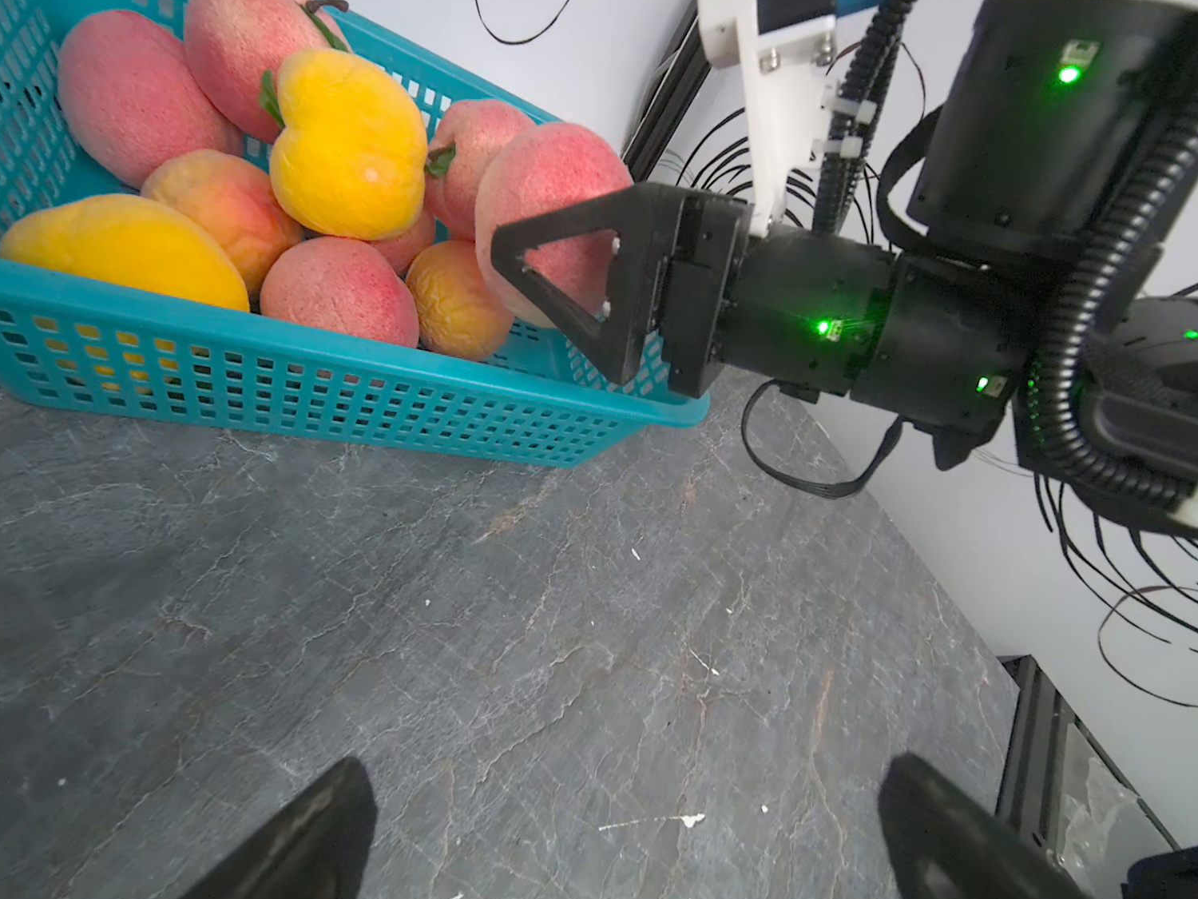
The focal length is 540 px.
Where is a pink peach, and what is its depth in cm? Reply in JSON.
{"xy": [137, 108], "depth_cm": 26.3}
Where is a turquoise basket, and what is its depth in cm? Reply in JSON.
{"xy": [175, 371], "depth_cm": 21.8}
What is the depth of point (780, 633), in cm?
41.1
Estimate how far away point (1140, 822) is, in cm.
53.4
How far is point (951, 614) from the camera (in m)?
0.555
